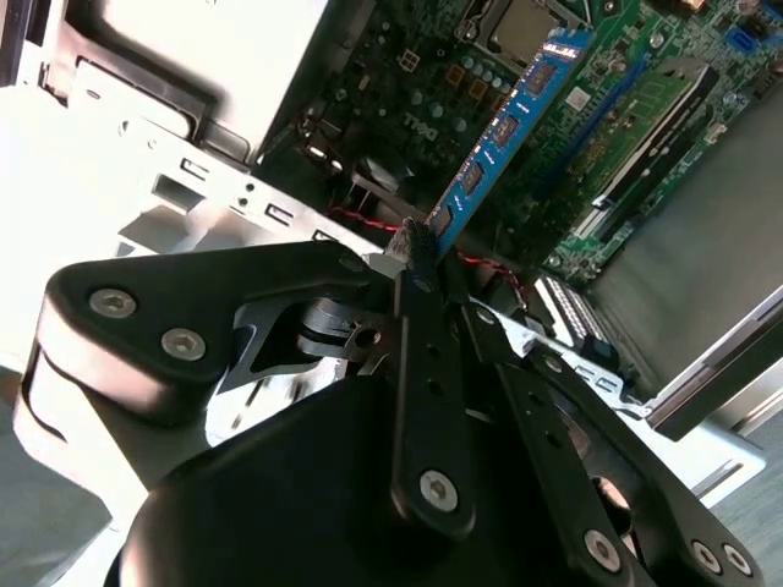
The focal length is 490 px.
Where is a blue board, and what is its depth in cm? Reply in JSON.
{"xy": [553, 64], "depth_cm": 13.9}
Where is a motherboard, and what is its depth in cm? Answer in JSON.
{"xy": [667, 72], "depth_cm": 28.1}
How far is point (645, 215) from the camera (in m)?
0.36
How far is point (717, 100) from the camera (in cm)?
31.9
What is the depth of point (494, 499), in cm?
7.8
